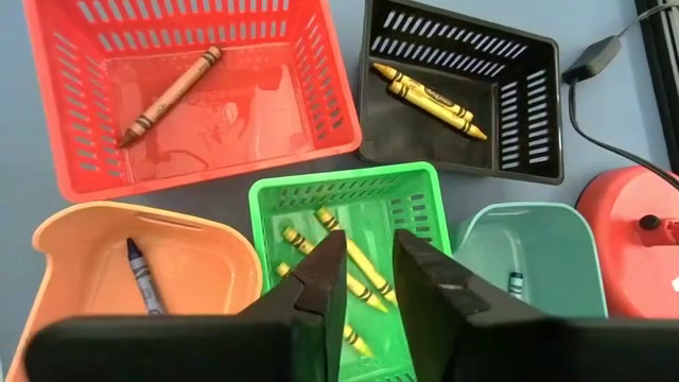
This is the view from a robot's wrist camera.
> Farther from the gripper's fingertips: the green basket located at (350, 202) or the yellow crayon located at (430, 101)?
yellow crayon
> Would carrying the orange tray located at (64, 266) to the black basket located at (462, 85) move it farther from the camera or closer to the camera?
farther
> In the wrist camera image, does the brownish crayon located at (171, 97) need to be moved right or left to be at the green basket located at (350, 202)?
right
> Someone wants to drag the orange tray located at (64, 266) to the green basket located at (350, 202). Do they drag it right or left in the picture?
right
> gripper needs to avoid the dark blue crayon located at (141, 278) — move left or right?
right
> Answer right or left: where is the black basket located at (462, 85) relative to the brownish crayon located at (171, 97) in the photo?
right
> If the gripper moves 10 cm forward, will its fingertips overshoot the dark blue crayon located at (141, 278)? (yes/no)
Yes.
